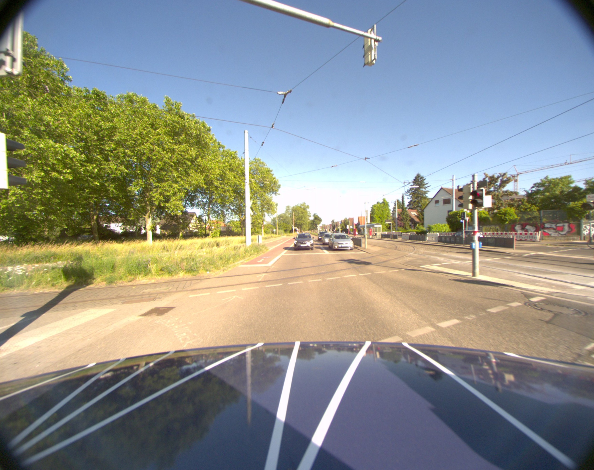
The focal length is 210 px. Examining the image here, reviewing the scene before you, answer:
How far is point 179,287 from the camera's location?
23.1 ft

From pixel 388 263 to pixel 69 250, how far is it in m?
20.6

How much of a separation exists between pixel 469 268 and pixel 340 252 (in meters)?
8.54

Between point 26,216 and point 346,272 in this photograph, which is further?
point 26,216

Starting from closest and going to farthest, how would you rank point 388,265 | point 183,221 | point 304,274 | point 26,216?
point 304,274 → point 388,265 → point 26,216 → point 183,221

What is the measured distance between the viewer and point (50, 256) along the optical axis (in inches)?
493

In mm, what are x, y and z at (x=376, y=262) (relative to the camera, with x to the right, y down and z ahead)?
(4224, 1338, 11295)

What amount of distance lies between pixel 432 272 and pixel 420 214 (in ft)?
267

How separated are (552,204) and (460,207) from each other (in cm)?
5629

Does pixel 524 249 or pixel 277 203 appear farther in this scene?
pixel 277 203

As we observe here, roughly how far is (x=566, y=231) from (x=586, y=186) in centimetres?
3758

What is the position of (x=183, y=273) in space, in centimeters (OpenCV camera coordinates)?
(-444, 139, 810)

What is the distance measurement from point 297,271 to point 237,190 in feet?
115

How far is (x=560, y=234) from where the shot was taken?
2398 cm

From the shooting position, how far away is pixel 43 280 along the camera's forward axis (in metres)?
7.06

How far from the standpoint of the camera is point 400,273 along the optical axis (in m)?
8.11

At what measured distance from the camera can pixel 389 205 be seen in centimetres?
7507

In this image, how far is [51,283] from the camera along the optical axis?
6.95 metres

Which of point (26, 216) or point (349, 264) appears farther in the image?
point (26, 216)

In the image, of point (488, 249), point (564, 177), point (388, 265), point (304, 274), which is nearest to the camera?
point (304, 274)

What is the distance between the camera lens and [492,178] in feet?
103

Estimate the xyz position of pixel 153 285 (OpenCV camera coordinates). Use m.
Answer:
(-5.08, 1.67, 7.34)

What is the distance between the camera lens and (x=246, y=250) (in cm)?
1416
